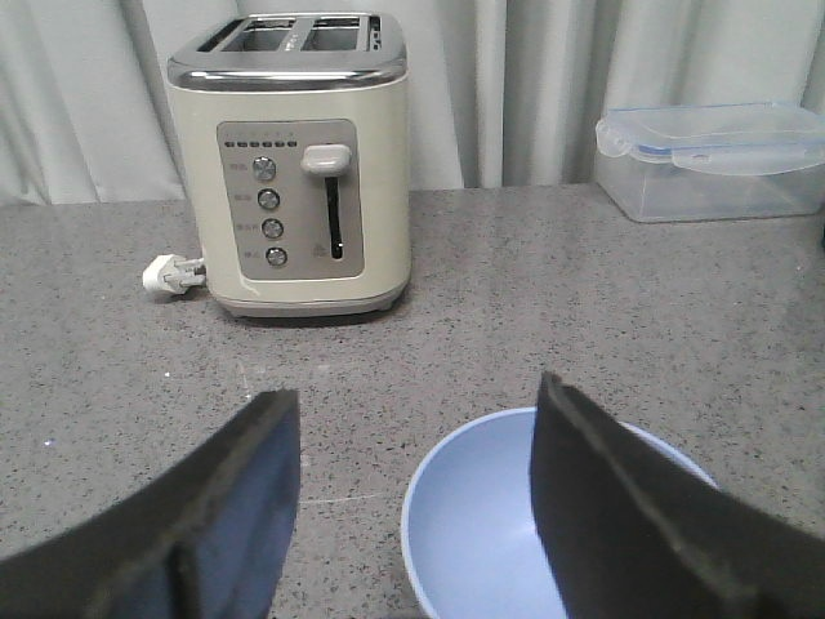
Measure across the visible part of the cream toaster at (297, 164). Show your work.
Real span: about 14.3 cm
Opposite edges: (184, 167), (408, 162)
Span in pixels = sqrt((408 - 184)^2 + (167 - 162)^2) = 224 px
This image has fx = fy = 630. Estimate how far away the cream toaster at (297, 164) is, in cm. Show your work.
Distance = focal length * real span / span in pixels = 630 * 14.3 / 224 = 40.2 cm
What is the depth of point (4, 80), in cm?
61.0
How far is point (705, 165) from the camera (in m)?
0.561
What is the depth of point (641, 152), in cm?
56.6
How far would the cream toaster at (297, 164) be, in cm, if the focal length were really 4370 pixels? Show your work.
Distance = focal length * real span / span in pixels = 4370 * 14.3 / 224 = 279.0 cm
